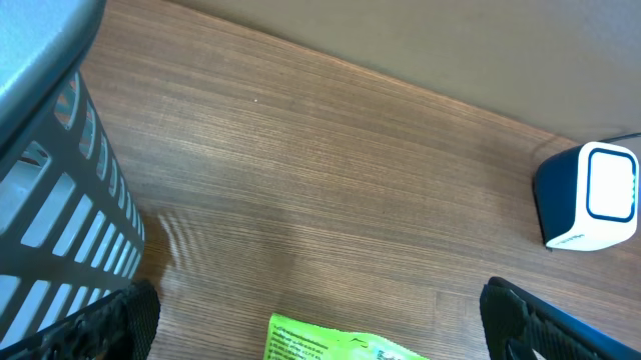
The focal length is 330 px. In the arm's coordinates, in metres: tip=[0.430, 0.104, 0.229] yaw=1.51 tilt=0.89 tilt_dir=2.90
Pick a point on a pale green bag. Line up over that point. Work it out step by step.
Pale green bag: at (298, 340)
Going straight down, the gripper lands at: (264, 314)
Offset right in the image ≈ 0.031 m
Offset up in the image ≈ -0.022 m
Image right, in the arm's axes = (cos(yaw), sin(yaw)) = (cos(1.51), sin(1.51)) = (0.061, 0.998)
Image up, in the arm's axes = (-sin(yaw), cos(yaw)) = (-0.998, 0.061)
Move = offset right × image right + offset up × image up = 0.031 × (0.061, 0.998) + (-0.022) × (-0.998, 0.061) = (0.024, 0.030) m
New position = tip + move = (0.430, 0.104) + (0.024, 0.030) = (0.454, 0.134) m
Distance to move = √(0.024² + 0.030²) = 0.038 m
Lined up already (within 0.02 m)? 0.038 ≥ 0.02, so no
